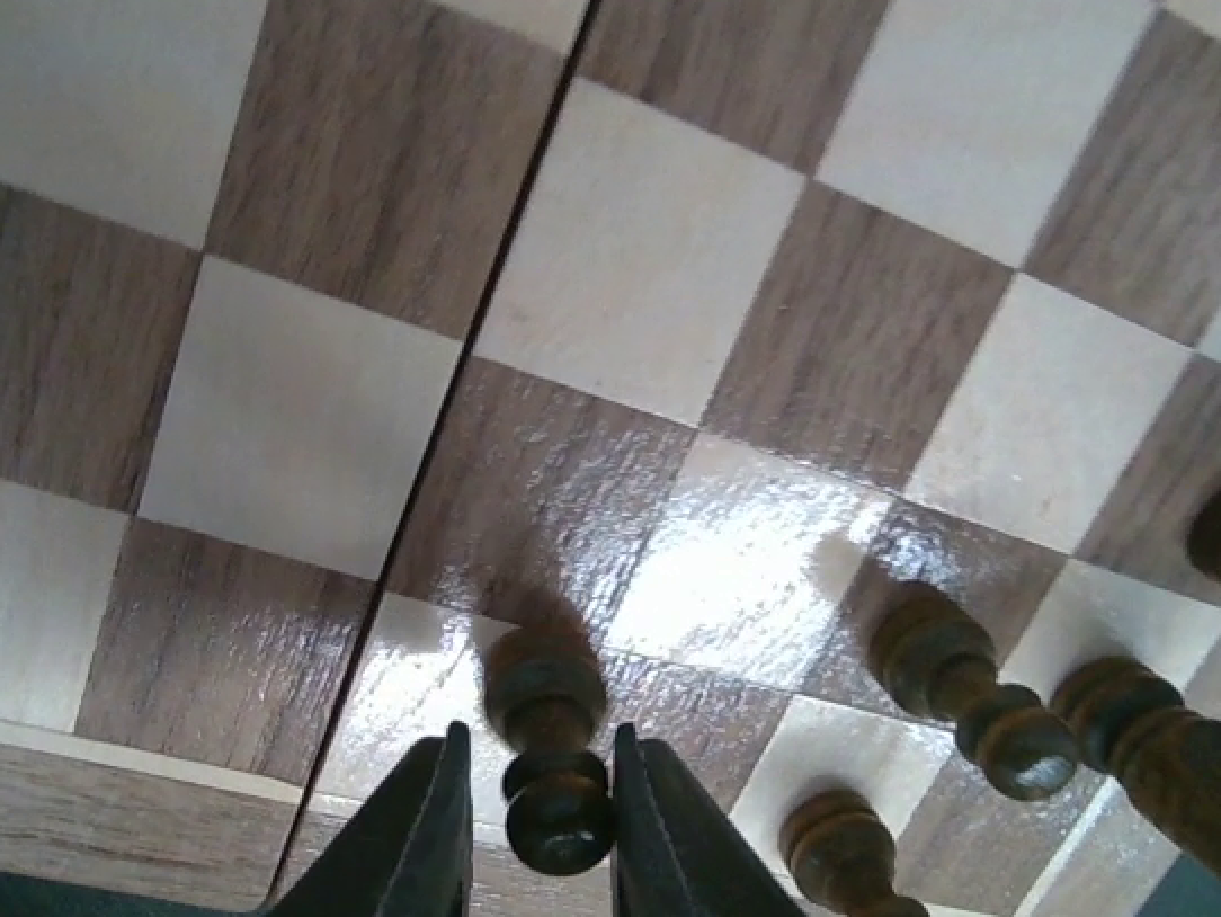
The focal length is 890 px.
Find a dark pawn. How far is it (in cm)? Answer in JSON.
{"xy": [933, 661], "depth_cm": 11.3}
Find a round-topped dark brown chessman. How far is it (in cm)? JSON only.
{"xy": [839, 852], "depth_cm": 12.3}
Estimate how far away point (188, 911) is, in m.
0.15
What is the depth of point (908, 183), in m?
0.10
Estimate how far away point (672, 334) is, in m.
0.10
